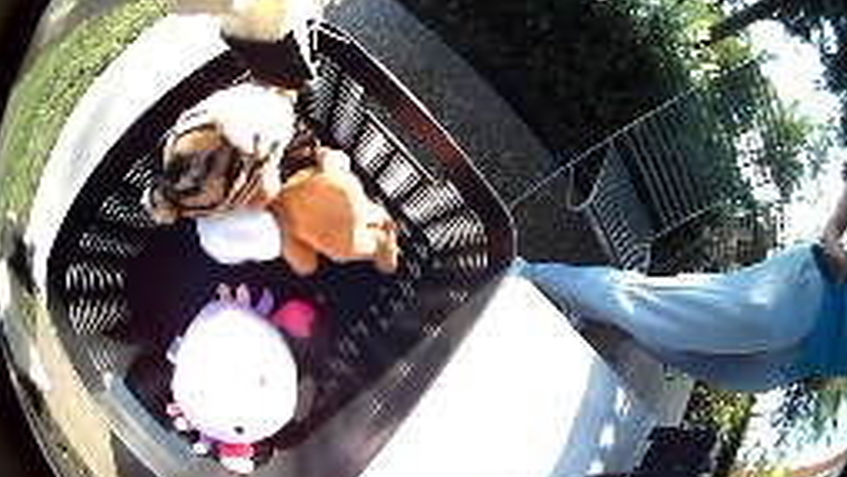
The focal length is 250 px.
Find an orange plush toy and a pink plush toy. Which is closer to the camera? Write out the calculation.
Orange plush toy: pixel (321, 208), depth ≈ 20.1 cm
Pink plush toy: pixel (238, 371), depth ≈ 13.9 cm
Compare the depths: 13.9 < 20.1
Closer to the camera: pink plush toy
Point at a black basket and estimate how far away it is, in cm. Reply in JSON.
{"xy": [351, 371], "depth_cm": 24.6}
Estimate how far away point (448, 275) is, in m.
0.274
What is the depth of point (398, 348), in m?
0.222
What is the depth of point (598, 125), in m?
1.106
